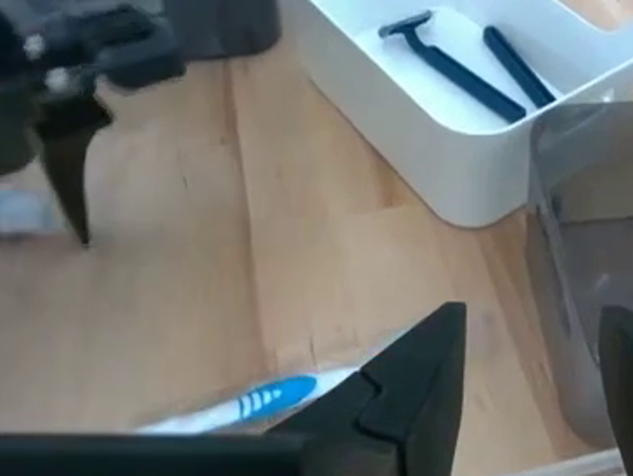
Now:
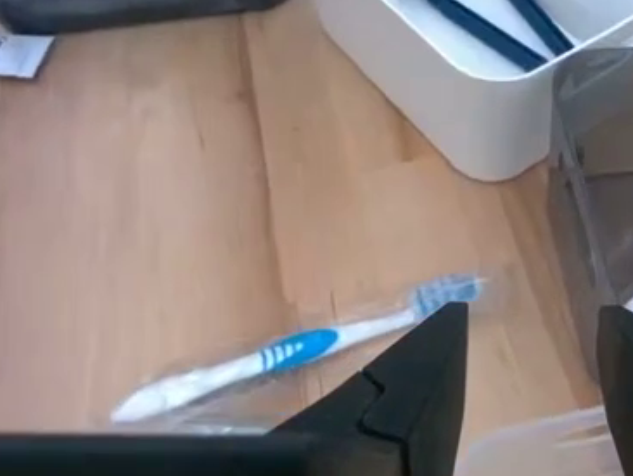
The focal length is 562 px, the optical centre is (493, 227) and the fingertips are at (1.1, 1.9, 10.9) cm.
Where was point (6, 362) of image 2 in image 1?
out of view
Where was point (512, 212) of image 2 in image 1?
[491, 258]
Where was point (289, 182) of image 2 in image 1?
[271, 226]
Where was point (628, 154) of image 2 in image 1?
[605, 202]
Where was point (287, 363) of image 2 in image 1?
[265, 411]
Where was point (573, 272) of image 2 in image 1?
[549, 320]
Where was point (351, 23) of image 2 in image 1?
[334, 71]
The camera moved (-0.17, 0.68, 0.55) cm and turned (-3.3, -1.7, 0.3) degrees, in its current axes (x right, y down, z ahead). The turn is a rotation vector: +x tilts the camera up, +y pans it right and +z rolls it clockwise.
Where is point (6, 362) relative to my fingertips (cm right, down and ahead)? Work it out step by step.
Same point in image 1: out of view, so can't triangulate
Depth ≈ 23.6 cm
Right of the camera ≈ -20.7 cm
Down from the camera ≈ 5.7 cm
From the fingertips = (right, down, depth) - fingertips = (-20.7, 5.7, 23.6) - (1.1, 1.9, 10.9) = (-21.8, 3.8, 12.7) cm
Is that point where the fingertips would close? no
